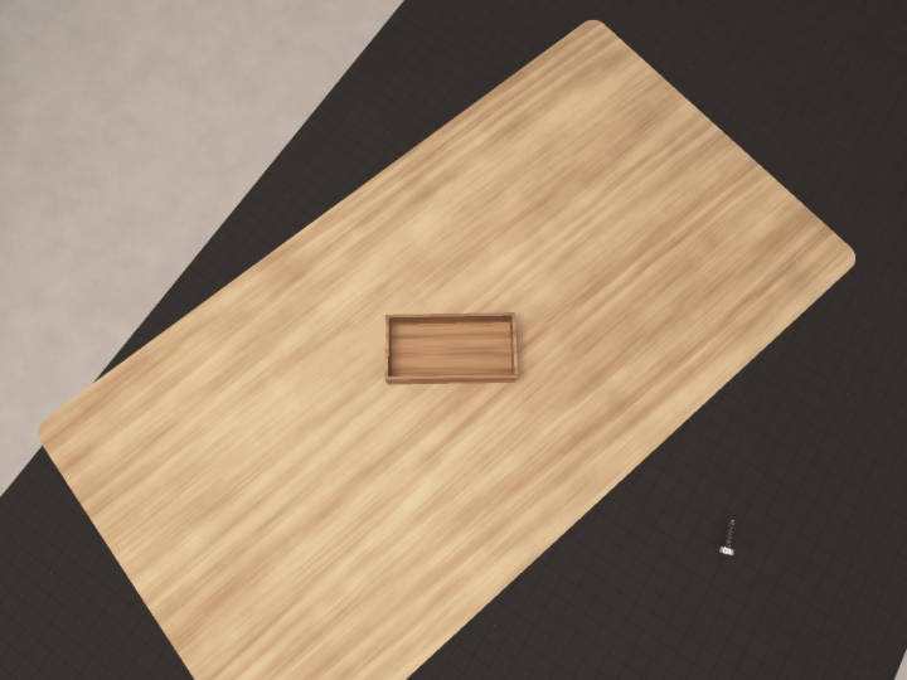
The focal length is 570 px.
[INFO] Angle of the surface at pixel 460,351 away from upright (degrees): 90
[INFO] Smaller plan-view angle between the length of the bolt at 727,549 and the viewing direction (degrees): 18
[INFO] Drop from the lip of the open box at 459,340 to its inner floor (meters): 0.020
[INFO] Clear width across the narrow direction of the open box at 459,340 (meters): 0.049
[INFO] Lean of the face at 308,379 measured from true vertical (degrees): 90
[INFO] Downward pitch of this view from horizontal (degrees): 75
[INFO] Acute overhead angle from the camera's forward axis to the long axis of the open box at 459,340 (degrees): 90
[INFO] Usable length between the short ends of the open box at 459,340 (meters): 0.101
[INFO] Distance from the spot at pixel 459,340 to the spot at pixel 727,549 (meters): 0.262
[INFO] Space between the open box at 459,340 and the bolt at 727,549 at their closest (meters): 0.196
